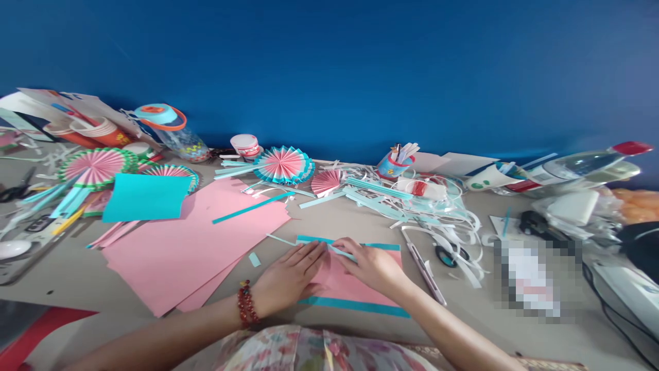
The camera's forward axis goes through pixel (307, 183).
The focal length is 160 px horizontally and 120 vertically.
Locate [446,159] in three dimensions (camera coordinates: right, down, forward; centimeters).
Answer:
(35.2, -8.0, 40.8)

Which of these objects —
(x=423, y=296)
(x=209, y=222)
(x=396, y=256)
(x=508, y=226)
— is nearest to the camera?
(x=423, y=296)

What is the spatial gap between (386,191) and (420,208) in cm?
10.3

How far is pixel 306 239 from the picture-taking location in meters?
0.36

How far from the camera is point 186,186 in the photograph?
0.40 meters

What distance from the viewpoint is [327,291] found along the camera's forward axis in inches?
11.65

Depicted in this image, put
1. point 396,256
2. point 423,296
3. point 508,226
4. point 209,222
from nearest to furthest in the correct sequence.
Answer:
point 423,296 → point 396,256 → point 209,222 → point 508,226

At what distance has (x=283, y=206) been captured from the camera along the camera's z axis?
401 millimetres

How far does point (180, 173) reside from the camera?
1.407 feet

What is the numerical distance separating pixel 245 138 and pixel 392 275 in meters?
0.47

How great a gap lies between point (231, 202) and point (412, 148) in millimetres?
474

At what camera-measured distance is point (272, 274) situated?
284mm

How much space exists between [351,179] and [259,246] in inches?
12.32

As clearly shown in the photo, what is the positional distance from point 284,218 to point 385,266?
22.7cm

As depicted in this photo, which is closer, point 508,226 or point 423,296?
point 423,296

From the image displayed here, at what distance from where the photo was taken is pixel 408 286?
238 millimetres

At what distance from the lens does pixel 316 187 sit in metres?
0.43

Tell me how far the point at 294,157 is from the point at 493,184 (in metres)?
0.53

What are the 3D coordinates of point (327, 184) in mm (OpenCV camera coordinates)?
(54, 3, 436)

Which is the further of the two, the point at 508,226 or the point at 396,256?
the point at 508,226

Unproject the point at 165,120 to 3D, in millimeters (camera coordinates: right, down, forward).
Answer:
(-301, -179, 342)

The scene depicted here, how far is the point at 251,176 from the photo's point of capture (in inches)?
18.19
